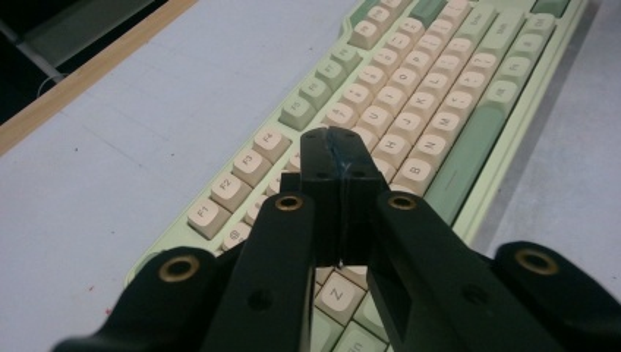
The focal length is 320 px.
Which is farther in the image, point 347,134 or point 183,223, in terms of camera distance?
point 183,223

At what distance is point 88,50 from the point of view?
4.578 ft

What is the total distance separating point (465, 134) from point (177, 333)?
0.173 meters

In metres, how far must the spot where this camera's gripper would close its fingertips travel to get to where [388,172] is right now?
0.074

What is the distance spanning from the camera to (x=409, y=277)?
63mm

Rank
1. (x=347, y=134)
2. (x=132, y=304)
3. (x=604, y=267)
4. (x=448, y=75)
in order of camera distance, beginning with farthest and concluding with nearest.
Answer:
(x=448, y=75)
(x=604, y=267)
(x=347, y=134)
(x=132, y=304)

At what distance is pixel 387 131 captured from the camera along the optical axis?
19.1cm

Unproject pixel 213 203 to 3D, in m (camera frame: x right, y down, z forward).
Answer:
(-0.054, 0.014, 0.174)

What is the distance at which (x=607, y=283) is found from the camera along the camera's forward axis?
0.148m

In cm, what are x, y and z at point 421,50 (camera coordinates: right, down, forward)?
(7.6, -8.7, 21.9)

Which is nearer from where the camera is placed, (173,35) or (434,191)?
(434,191)

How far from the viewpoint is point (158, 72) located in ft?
1.075

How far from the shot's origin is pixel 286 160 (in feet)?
0.625

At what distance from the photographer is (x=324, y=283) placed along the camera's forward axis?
0.148 metres

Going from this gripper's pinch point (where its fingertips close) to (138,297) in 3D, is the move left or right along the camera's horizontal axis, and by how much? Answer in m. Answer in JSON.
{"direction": "left", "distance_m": 0.035}

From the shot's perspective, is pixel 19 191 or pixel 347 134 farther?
pixel 19 191

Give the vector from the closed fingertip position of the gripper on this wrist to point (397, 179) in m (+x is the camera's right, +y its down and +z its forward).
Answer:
(0.041, 0.006, 0.062)

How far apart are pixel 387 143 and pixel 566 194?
0.102 metres

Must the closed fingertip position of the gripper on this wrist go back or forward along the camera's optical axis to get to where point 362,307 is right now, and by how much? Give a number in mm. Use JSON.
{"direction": "forward", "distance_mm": 32}

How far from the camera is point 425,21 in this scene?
0.756ft

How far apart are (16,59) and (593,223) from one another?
1746mm

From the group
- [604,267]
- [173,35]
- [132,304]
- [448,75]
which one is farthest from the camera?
[173,35]

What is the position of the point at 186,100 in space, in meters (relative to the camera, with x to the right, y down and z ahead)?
(-0.115, -0.070, 0.292)

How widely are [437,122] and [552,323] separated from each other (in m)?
0.146

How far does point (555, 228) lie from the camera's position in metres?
0.166

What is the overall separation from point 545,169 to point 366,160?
0.150 meters

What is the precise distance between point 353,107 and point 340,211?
125 millimetres
